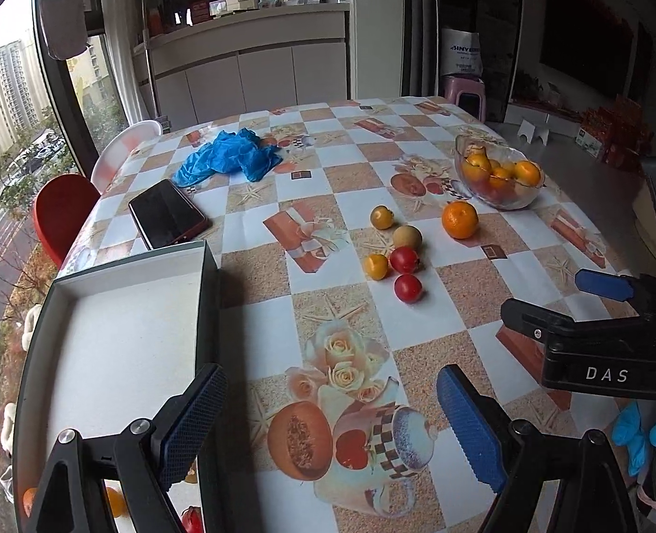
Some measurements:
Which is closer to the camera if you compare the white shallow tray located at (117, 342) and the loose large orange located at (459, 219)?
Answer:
the white shallow tray
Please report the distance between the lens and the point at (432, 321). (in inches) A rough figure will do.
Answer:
~8 inches
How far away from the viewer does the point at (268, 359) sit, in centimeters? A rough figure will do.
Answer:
~20 centimeters
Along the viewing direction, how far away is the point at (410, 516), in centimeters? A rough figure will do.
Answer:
~12 centimeters
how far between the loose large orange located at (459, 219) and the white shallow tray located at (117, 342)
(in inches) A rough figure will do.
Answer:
~13 inches
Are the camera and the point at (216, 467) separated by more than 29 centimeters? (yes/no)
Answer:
no
